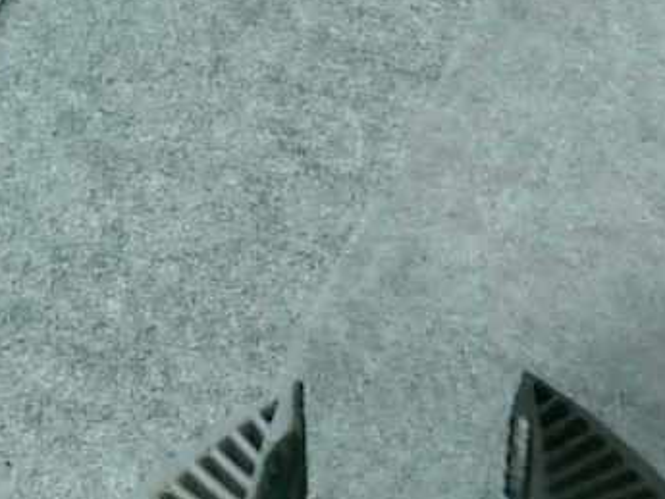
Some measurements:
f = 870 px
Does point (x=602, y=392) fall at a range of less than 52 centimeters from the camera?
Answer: Yes.
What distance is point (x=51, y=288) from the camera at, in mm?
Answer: Around 298 millimeters.
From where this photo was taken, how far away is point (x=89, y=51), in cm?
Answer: Around 32.3 centimeters.
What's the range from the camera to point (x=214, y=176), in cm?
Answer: Around 30.3 centimeters.
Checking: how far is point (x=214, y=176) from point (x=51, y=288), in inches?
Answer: Around 2.6 inches.
